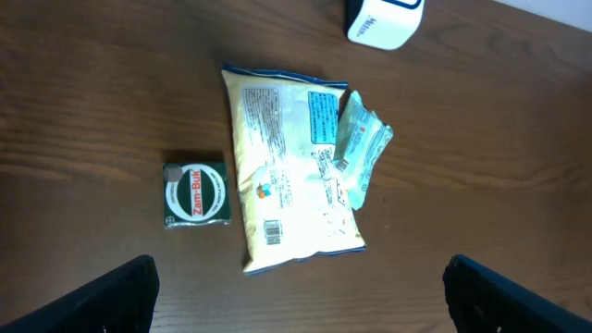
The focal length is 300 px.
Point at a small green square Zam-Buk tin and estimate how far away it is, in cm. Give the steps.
Position in the image: (196, 180)
Opposite edges: (164, 195), (229, 194)
Apparent span = √((229 − 164)² + (195 − 194)²) = 65 px
True span ≈ 6.0 cm
Distance = focal length × true span ÷ apparent span = 300 × 6.0 ÷ 65 = 27.7 cm
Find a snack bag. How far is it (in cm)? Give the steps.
Position in the image: (301, 226)
Opposite edges: (283, 71), (304, 257)
Apparent span = √((304 − 283)² + (257 − 71)²) = 187 px
True span ≈ 19.5 cm
Distance = focal length × true span ÷ apparent span = 300 × 19.5 ÷ 187 = 31.3 cm
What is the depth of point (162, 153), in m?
0.311
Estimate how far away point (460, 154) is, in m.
0.457
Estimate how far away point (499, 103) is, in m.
0.507
